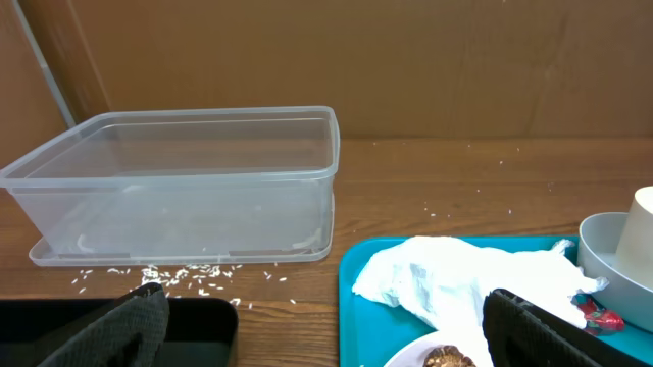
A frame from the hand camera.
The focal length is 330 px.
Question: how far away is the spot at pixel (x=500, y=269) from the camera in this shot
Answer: Roughly 0.246 meters from the viewpoint.

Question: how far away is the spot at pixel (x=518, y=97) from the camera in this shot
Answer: Roughly 0.561 meters from the viewpoint.

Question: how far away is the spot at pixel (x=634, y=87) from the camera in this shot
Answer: Roughly 0.543 meters from the viewpoint.

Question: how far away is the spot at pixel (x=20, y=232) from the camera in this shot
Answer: Roughly 0.390 meters from the viewpoint.

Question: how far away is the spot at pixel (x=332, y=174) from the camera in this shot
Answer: Roughly 0.292 meters from the viewpoint.

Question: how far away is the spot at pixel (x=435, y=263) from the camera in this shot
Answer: Roughly 0.272 meters from the viewpoint.

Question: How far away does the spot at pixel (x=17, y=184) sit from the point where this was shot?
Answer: 0.282 meters or so.

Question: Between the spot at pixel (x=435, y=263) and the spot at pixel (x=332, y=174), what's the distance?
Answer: Straight line: 0.114 meters.

